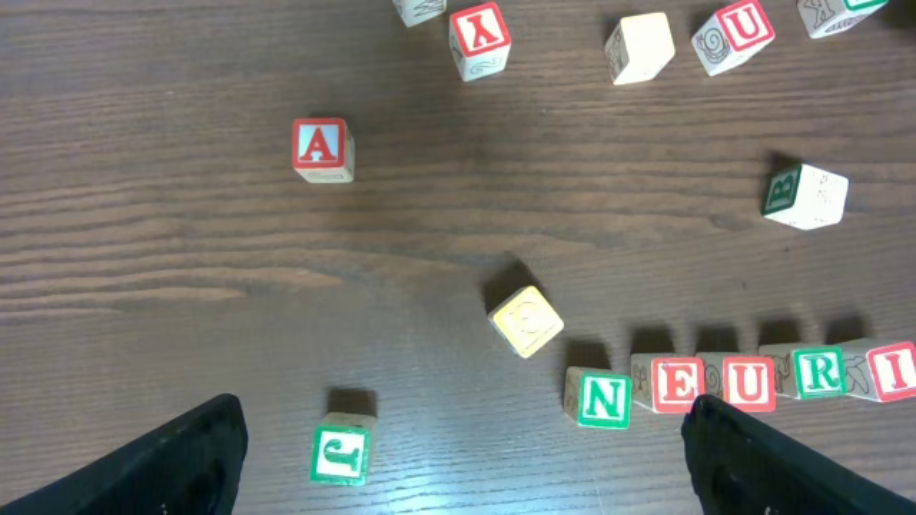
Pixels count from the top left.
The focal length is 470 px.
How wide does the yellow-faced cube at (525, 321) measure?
Around 3.1 cm across.
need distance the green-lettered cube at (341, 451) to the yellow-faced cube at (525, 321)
It's about 12.2 cm.
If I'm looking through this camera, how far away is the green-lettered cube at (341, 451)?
Roughly 24.8 cm from the viewpoint.
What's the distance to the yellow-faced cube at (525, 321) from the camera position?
26.0 cm, roughly.
